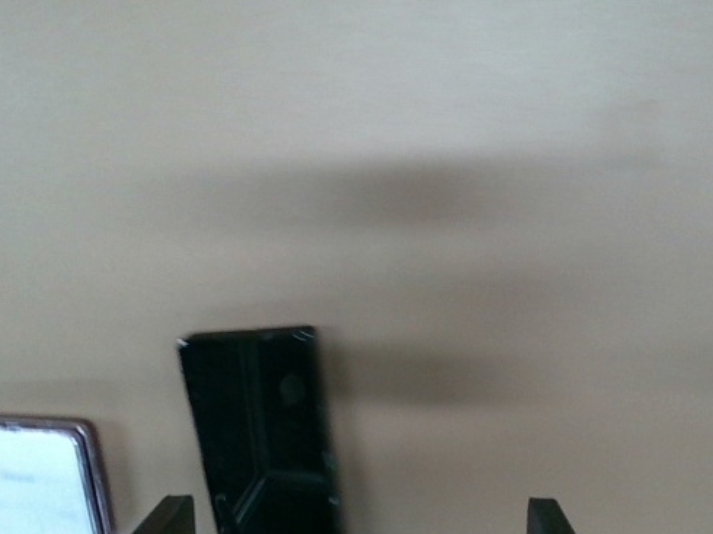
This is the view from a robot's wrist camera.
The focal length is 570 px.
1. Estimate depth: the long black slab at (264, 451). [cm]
30.0 centimetres
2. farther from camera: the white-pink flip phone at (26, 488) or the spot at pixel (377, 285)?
The white-pink flip phone at (26, 488)
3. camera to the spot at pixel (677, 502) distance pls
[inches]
11.2 inches
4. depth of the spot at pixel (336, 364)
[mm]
291 millimetres
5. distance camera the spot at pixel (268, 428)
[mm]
295 millimetres
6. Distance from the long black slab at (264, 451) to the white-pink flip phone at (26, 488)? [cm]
14.7 centimetres
